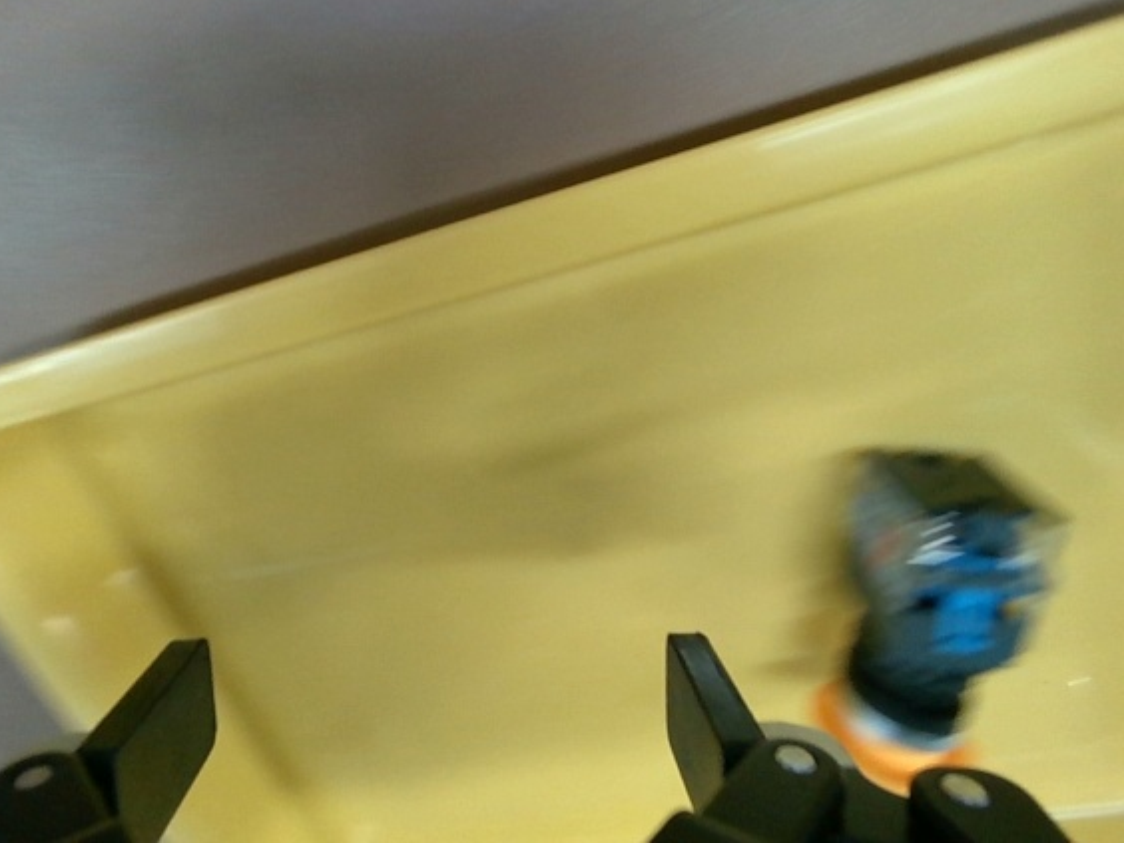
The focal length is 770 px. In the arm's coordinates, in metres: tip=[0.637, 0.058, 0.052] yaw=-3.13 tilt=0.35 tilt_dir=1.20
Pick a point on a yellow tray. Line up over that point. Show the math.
Yellow tray: at (435, 473)
Where the gripper would land: (476, 501)
Offset right in the picture ≈ -0.011 m
Offset up in the picture ≈ 0.008 m
Picture right, in the arm's axes = (cos(yaw), sin(yaw)) = (cos(-3.13), sin(-3.13)) = (-1.000, -0.012)
Picture up, in the arm's axes = (-sin(yaw), cos(yaw)) = (0.012, -1.000)
Move = offset right × picture right + offset up × picture up = -0.011 × (-1.000, -0.012) + 0.008 × (0.012, -1.000) = (0.011, -0.008) m
Goal = tip + move = (0.637, 0.058) + (0.011, -0.008) = (0.648, 0.050) m
Length of the move = √(0.011² + (-0.008)²) = 0.014 m
Lined up already (within 0.02 m)? 0.014 < 0.02, so yes
